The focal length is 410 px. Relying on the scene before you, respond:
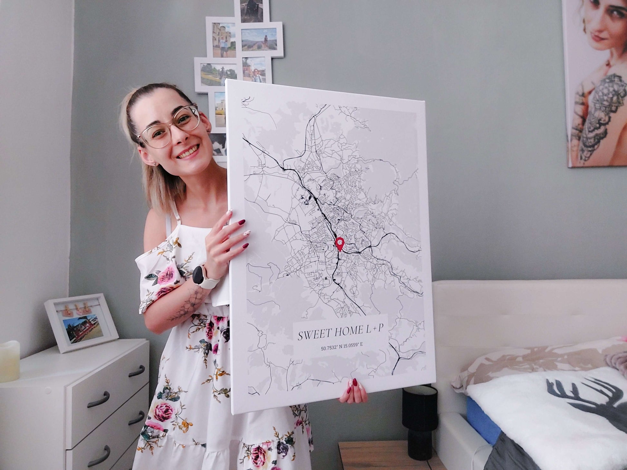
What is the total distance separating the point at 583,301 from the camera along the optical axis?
162cm

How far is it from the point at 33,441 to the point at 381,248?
3.67 ft

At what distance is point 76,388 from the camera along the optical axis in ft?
3.86

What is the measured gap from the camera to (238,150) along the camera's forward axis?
0.92m

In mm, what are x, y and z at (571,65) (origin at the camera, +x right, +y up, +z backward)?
(1138, 748, -1790)

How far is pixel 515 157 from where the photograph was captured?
1812 mm

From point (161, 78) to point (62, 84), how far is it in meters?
0.39

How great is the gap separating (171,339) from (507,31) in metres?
1.88

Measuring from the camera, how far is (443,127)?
180cm

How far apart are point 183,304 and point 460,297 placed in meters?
1.08

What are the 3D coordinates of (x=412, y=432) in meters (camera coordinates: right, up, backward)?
(0.38, -0.75, -1.55)

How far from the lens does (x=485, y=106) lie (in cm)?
181

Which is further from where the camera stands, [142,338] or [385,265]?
[142,338]

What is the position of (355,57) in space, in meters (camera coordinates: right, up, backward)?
(0.18, 0.78, -1.79)

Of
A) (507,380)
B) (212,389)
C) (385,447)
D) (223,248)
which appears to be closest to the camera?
(223,248)

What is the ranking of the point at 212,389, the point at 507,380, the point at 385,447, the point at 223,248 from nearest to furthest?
1. the point at 223,248
2. the point at 212,389
3. the point at 507,380
4. the point at 385,447

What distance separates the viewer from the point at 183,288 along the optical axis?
104 centimetres

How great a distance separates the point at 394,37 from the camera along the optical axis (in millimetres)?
1794

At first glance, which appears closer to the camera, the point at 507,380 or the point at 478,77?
the point at 507,380

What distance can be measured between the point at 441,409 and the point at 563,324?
588 millimetres

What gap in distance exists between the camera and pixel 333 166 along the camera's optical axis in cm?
101

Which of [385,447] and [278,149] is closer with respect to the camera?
[278,149]

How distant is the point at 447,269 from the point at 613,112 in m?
1.01
